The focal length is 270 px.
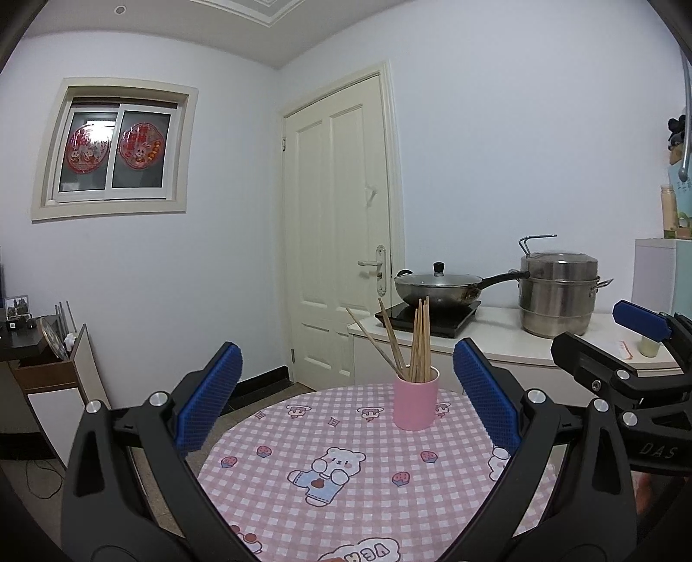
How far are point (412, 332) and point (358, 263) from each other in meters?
0.64

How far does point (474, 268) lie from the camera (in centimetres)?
104.2

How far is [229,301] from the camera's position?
1.61 metres

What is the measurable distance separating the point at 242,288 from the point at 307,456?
1.48 meters

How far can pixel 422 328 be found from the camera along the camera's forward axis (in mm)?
502

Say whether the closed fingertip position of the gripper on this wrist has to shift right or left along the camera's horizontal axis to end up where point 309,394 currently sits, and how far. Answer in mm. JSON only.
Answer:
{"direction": "left", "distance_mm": 88}

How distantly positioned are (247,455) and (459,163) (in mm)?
1223

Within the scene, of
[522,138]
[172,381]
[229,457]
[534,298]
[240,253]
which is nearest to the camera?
[229,457]

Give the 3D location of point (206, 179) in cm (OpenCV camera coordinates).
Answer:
(-88.6, -54.9, 144.7)

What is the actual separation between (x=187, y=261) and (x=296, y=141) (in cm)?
106.1

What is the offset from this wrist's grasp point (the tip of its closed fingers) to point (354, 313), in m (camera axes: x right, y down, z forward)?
(0.034, 0.225, 1.355)

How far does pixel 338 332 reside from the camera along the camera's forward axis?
5.172ft

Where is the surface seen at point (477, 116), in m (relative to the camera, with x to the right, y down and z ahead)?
(0.573, -0.664, 0.945)

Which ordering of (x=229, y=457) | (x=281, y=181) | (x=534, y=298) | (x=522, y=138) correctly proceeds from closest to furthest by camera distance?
(x=229, y=457), (x=534, y=298), (x=522, y=138), (x=281, y=181)

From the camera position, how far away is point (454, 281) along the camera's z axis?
0.84 m

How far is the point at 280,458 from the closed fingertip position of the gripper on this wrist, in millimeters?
367

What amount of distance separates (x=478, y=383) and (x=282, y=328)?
76.25 inches

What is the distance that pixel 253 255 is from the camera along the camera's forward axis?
1.74 meters

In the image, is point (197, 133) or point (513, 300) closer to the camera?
point (513, 300)

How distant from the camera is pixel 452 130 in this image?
103.1 centimetres

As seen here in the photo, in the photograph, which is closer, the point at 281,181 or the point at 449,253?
the point at 449,253

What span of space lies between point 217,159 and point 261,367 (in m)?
1.48

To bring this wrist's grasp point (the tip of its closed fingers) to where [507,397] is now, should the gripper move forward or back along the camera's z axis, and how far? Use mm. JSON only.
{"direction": "back", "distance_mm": 64}

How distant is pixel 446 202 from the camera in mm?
1097

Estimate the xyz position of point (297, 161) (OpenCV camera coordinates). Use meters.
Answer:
(-0.340, -0.711, 1.683)

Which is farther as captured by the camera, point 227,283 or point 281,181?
point 281,181

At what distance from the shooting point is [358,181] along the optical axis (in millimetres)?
1387
